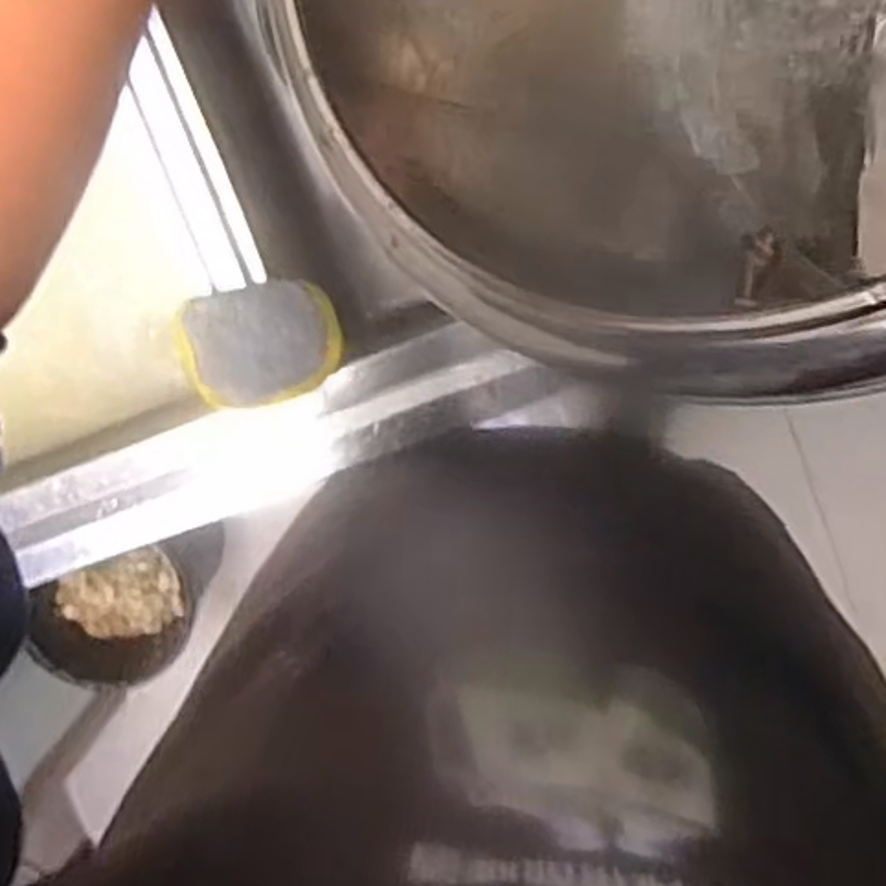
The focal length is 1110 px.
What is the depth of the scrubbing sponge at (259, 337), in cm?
77.3
